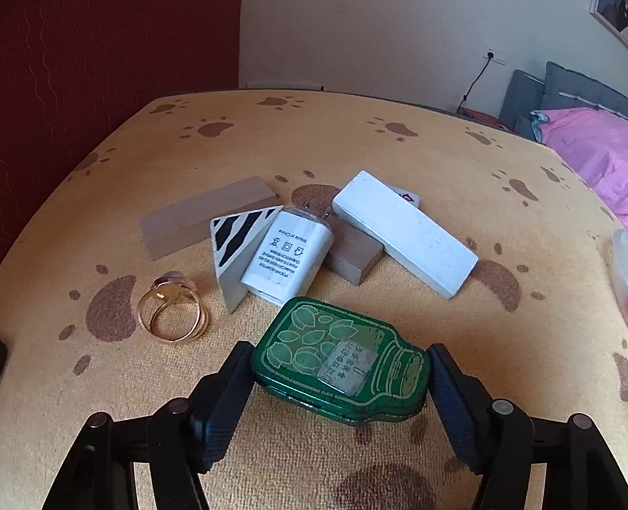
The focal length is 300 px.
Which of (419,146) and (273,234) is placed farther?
(419,146)

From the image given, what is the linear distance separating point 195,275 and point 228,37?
1.24m

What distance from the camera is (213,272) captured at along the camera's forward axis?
161 mm

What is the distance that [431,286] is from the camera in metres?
0.16

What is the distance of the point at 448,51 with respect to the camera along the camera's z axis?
1215 millimetres

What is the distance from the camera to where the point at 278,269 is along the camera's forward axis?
138 mm

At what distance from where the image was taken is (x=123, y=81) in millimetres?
331

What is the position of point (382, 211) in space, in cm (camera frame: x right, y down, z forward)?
(3.9, -2.6, 16.8)

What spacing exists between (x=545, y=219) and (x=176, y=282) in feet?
1.07

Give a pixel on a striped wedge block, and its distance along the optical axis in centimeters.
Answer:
(237, 249), 13.5 centimeters

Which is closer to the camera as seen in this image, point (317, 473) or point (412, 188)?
point (317, 473)

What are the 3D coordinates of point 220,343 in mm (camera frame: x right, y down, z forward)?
(-45, 41, 132)

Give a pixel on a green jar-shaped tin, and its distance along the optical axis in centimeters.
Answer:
(338, 358), 10.3 centimeters

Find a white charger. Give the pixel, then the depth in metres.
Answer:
(287,254), 0.140 metres

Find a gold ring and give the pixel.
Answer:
(171, 312)

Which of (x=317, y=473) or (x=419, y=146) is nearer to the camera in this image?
(x=317, y=473)

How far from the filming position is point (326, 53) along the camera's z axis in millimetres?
1272

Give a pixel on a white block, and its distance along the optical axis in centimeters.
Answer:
(404, 232), 16.3 centimeters

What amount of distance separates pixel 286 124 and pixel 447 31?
4.959 feet

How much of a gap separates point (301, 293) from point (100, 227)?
16.4 cm

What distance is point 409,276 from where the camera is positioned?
6.70 inches

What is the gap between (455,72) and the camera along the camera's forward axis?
4.255 feet
